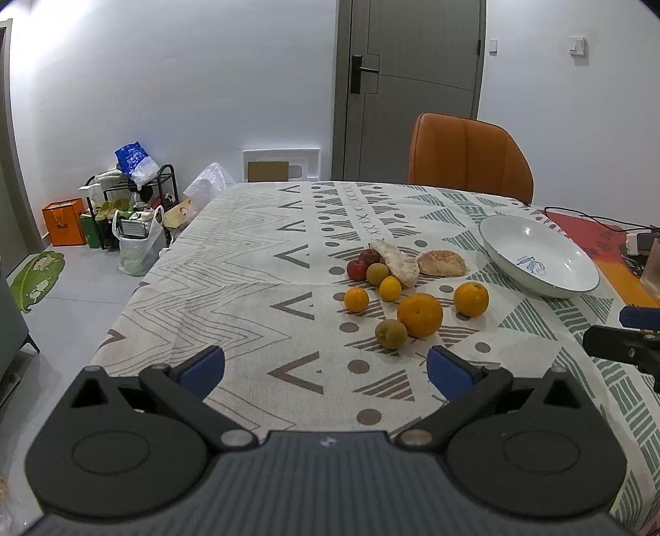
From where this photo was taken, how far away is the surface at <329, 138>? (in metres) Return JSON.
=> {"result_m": 1.673}
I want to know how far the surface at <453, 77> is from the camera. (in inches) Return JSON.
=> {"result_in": 56.9}
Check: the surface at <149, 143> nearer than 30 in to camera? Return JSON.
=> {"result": false}
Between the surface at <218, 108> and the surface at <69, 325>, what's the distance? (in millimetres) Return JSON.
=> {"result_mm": 1480}
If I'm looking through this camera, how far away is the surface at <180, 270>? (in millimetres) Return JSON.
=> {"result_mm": 349}
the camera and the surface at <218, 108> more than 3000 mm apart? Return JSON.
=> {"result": false}
